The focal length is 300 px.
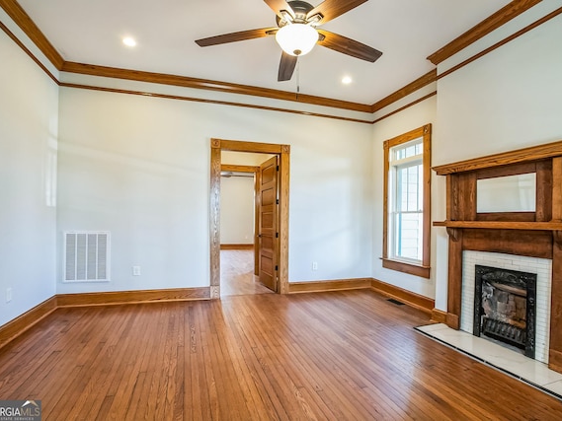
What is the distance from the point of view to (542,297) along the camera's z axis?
8.11 ft

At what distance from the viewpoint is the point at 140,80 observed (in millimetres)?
4312

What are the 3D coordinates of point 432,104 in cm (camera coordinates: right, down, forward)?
(206, -145, 404)

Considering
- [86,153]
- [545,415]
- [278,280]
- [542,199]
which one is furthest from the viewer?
[278,280]

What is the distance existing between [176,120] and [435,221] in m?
3.82

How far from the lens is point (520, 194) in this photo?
2691 mm

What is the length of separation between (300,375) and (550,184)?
260 cm

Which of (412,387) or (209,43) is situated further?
(209,43)

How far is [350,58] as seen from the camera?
12.1 ft

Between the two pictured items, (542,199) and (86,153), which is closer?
(542,199)

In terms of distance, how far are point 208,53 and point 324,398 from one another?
3766mm

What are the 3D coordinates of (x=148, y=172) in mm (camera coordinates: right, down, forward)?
(-1865, -545, 4379)

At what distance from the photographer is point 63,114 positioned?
13.5 ft

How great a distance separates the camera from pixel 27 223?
11.1 ft

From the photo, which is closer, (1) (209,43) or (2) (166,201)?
(1) (209,43)

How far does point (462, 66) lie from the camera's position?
10.8 ft

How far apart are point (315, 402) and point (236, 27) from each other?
347 cm

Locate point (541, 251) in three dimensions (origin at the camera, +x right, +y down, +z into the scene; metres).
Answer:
(2.23, 0.35, 2.49)

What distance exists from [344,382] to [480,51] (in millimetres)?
3471

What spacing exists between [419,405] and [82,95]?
5.05 meters

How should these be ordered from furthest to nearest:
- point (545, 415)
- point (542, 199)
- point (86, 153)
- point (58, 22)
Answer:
point (86, 153), point (58, 22), point (542, 199), point (545, 415)

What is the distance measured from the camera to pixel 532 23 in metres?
2.60

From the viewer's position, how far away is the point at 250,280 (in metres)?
5.98
